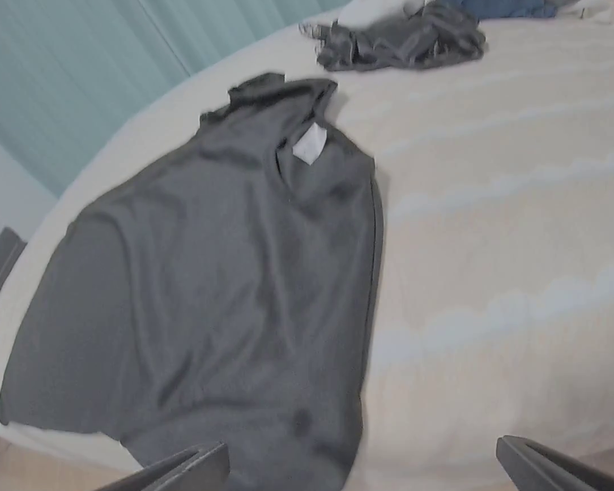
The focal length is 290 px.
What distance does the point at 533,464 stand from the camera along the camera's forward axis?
51 millimetres

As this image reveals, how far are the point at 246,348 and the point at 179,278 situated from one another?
0.102 m

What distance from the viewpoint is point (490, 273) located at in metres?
0.119

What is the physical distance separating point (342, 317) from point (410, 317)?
3.2 centimetres

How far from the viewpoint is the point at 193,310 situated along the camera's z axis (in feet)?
0.632

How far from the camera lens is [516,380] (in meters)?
0.093

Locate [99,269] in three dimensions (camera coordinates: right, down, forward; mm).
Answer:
(-250, 20, 321)

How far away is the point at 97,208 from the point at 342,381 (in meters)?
0.557

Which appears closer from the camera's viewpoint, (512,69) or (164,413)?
(164,413)

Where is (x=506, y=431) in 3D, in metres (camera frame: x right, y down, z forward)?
(0.087, 0.080, 0.094)

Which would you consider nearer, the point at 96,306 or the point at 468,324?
the point at 468,324

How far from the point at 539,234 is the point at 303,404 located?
0.142 meters

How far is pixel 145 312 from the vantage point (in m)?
0.217

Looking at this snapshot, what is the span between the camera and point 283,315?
15.3cm

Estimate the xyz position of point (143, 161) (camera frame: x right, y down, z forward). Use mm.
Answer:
(-327, -175, 562)

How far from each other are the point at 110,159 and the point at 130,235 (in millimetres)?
749

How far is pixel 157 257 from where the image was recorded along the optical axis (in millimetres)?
260

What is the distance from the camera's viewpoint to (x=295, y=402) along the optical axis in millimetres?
122

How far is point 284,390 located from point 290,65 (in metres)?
0.573

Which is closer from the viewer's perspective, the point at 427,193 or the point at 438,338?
the point at 438,338

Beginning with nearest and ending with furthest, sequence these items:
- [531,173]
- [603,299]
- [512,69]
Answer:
[603,299] → [531,173] → [512,69]

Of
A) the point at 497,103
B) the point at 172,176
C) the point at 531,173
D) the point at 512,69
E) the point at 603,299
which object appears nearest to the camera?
the point at 603,299

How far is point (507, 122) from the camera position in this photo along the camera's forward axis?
0.185 m
